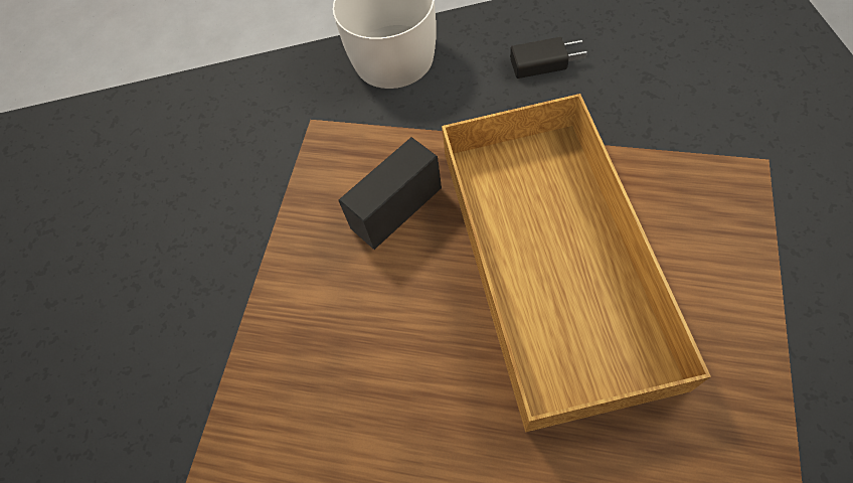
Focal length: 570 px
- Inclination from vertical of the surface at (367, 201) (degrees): 90°
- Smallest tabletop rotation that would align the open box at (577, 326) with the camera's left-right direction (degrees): 78°
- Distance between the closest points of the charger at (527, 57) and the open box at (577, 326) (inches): 2.2 inches
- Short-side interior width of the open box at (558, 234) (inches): 3.9 inches
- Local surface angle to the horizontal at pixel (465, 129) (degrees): 90°
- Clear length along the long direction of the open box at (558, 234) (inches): 8.2 inches
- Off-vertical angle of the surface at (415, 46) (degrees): 2°
